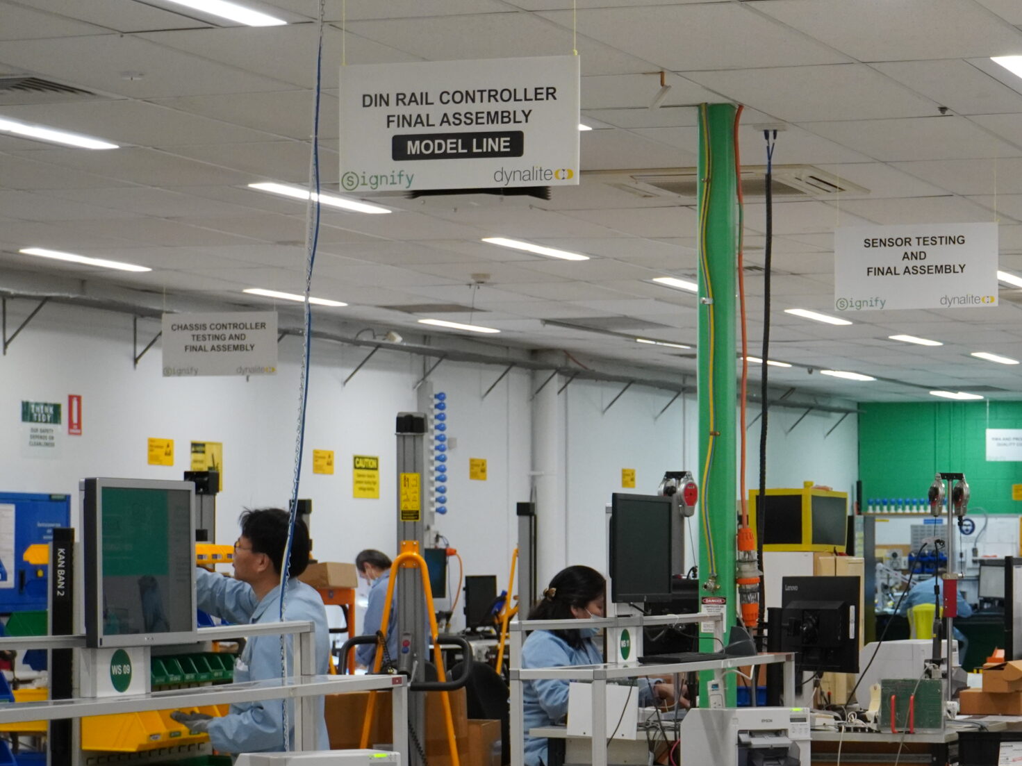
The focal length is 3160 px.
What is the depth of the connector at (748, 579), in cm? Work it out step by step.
Endpoints: (746, 515), (745, 627)
Actual size ≈ 36.8 cm
Size in the image = √((746 - 745)² + (627 - 515)²) = 112 px
Depth = focal length · actual size / size in the image = 3160 · 36.8 / 112 = 1038.3 cm
